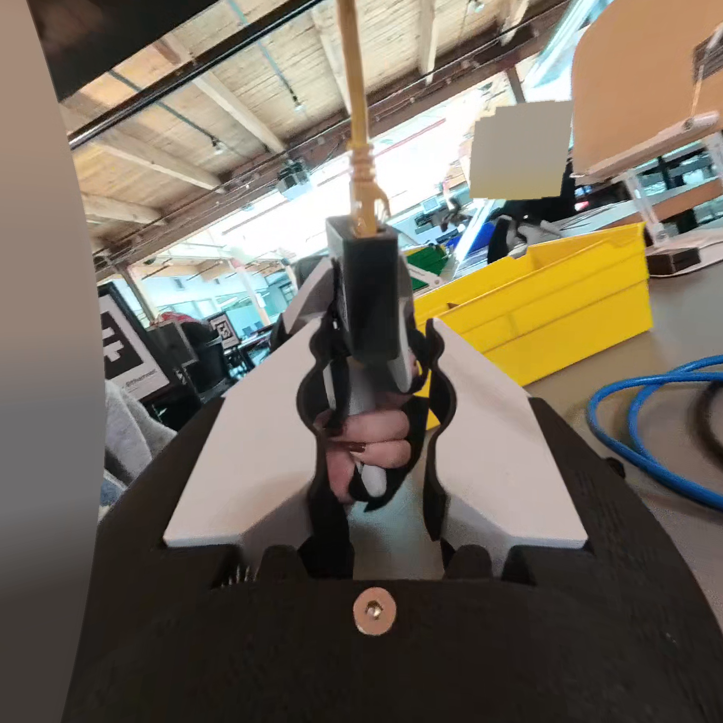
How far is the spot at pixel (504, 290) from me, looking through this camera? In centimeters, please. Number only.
32.6
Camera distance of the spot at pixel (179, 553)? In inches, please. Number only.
2.5
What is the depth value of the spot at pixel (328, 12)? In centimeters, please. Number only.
370.5
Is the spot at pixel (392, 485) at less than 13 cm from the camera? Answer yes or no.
No.
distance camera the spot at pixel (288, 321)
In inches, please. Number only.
7.5
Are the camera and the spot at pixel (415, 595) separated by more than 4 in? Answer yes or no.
No.
